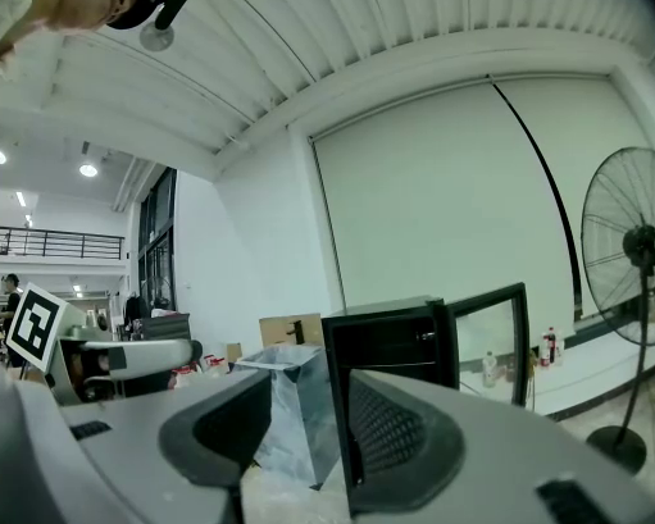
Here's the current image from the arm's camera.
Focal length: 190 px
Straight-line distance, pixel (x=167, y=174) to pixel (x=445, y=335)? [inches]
220.9 in

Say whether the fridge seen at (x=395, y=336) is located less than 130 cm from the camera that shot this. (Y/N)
Y

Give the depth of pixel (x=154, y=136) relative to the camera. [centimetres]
126.0 cm

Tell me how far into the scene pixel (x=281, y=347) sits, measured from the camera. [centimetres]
126.2 cm

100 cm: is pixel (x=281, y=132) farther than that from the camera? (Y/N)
Y

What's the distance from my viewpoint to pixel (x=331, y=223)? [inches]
61.0 in

